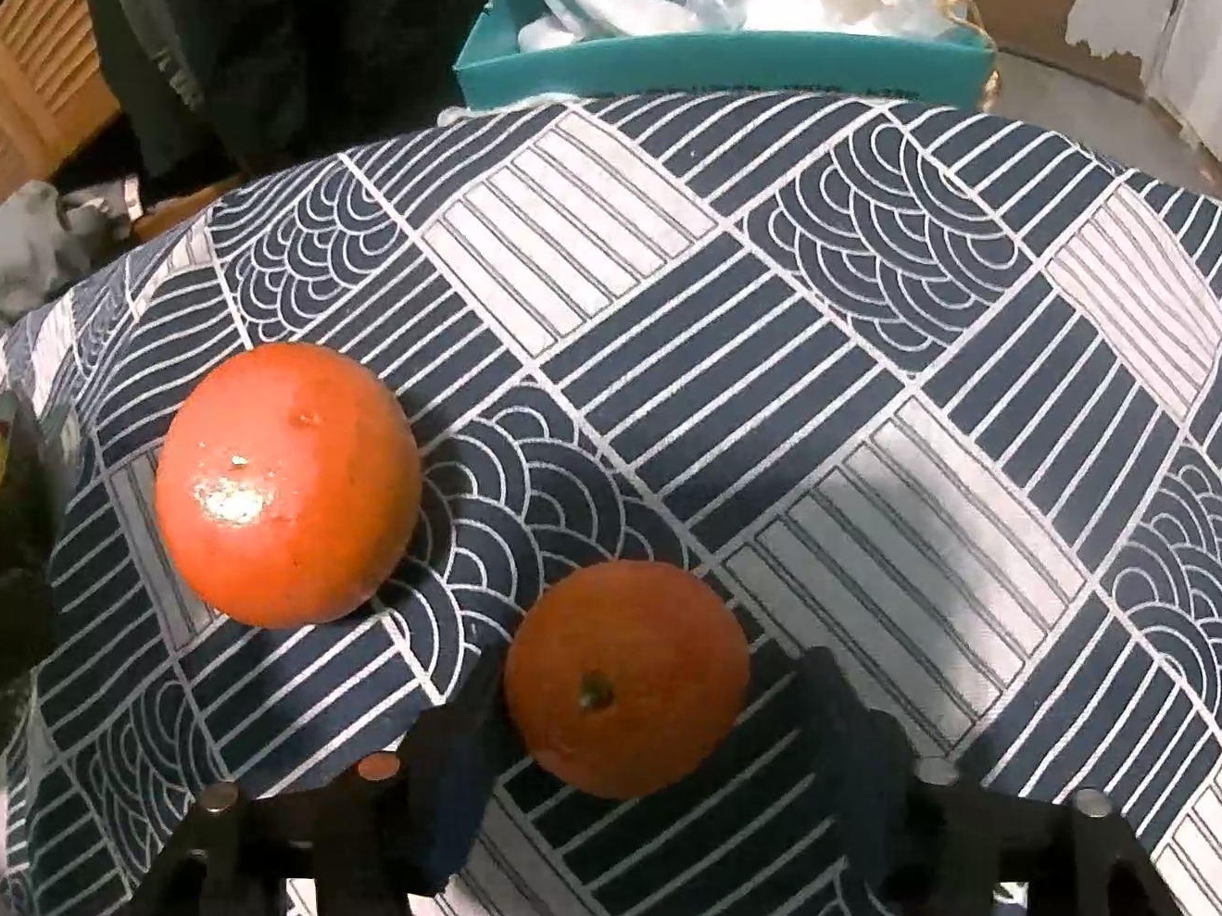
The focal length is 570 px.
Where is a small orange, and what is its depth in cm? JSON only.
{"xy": [628, 666], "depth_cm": 9.2}
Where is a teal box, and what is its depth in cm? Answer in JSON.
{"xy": [952, 68], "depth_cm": 24.0}
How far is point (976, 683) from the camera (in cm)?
11.5
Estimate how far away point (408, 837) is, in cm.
6.5
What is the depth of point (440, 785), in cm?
7.3
